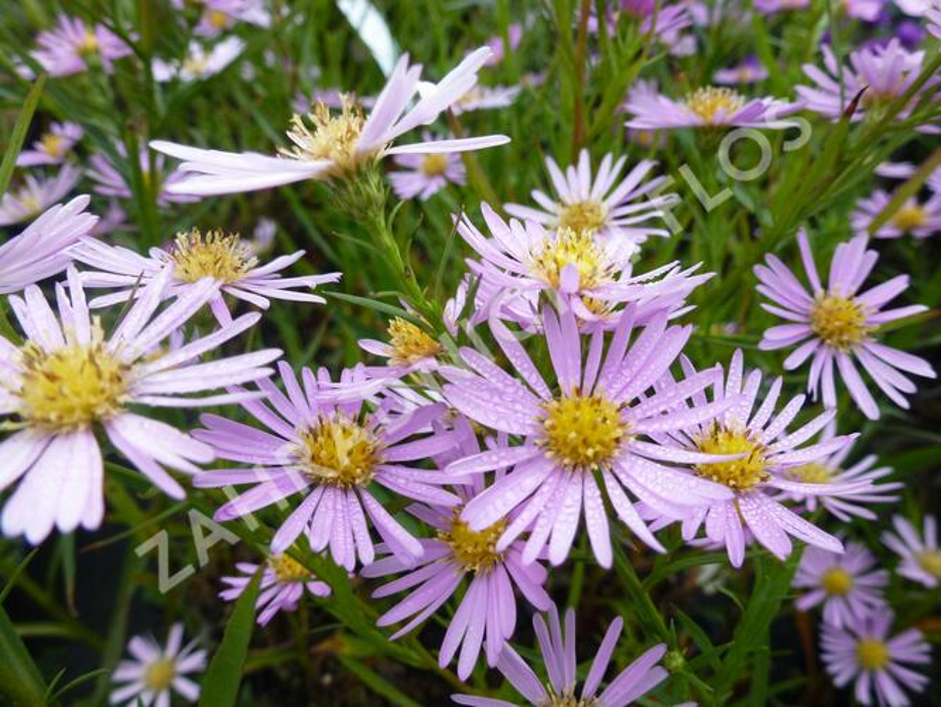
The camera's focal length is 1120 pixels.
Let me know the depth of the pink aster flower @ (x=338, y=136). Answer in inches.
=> 5.2 in.
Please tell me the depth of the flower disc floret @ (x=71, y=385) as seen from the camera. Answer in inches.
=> 4.5 in.
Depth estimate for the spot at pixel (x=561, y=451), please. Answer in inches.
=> 4.9 in.
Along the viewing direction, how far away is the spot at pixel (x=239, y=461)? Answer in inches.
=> 5.0 in.
